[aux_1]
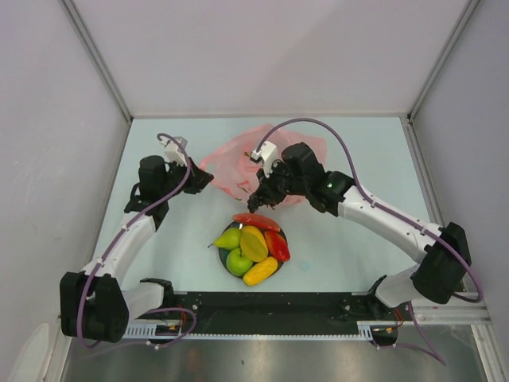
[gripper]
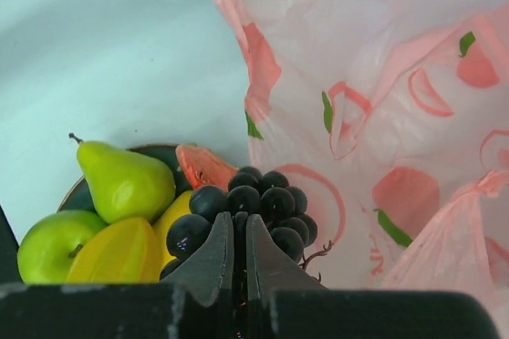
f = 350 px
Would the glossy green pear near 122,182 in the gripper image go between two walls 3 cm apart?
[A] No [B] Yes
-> [A]
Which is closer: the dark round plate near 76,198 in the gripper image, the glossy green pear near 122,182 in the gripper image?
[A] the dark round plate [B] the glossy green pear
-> [B]
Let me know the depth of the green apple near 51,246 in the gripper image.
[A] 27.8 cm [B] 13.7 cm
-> [A]
